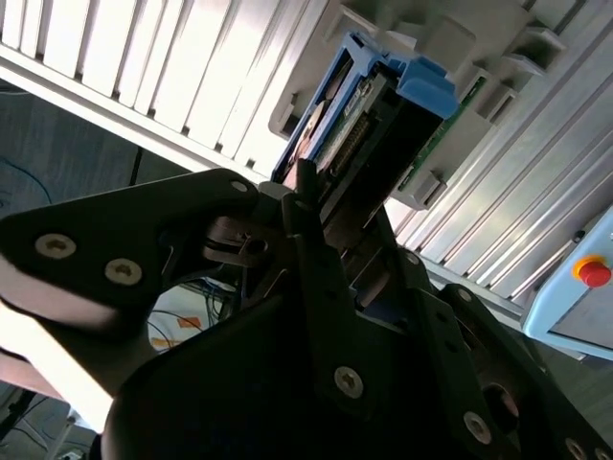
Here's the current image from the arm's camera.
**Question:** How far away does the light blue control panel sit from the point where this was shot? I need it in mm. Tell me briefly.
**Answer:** Roughly 482 mm from the viewpoint.

